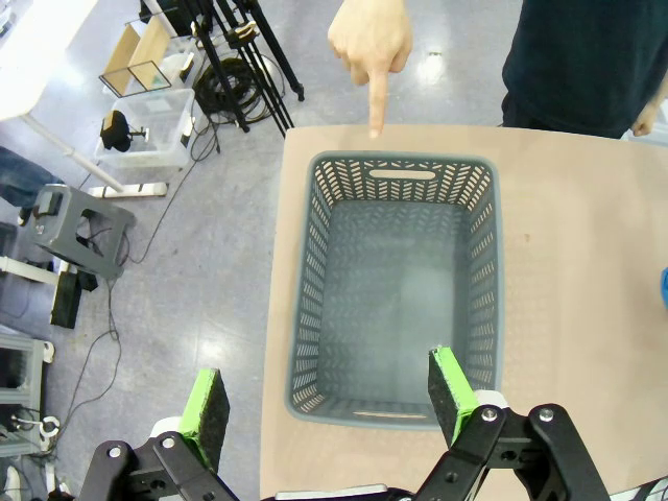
How far back from the lens is the spot at pixel (98, 94), in centimetres? Digits only.
204.7

How far away from the viewer does the spot at pixel (406, 208) sit, in centimetres? Digits only.
53.4

How far away from the viewer does the spot at pixel (89, 104) sit, in centimetres? Digits only.
203.2

depth of the spot at pixel (143, 222)
[centimetres] Digits only.
161.8

What depth would a depth sensor at the camera report for the spot at pixel (426, 471), in centimetres? Digits only.
44.5

I'd like to know which is nearer the camera: the spot at pixel (488, 422) or the spot at pixel (377, 175).
spot at pixel (488, 422)

